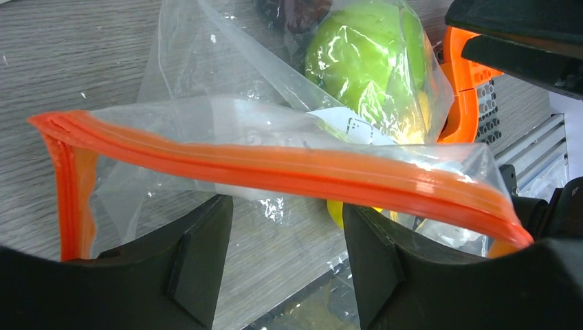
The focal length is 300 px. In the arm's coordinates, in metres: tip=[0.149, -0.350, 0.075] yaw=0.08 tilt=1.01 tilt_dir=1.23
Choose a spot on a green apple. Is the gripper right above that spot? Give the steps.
Green apple: pixel (369, 58)
Going straight down, the gripper lands at: (237, 193)
Error right in the picture ≈ 0.062 m
Error up in the picture ≈ 0.086 m
Picture right, in the arm's axes = (cos(yaw), sin(yaw)) = (cos(0.08), sin(0.08)) = (0.997, 0.080)
Picture up, in the arm's axes = (-sin(yaw), cos(yaw)) = (-0.080, 0.997)
Move = error right × picture right + error up × picture up = 0.062 × (0.997, 0.080) + 0.086 × (-0.080, 0.997) = (0.055, 0.091) m
Goal = tip + move = (0.149, -0.350) + (0.055, 0.091) = (0.204, -0.259) m
Distance to move = √(0.055² + 0.091²) = 0.106 m
Lined up (within 0.02 m)? 0.106 ≥ 0.02, so no
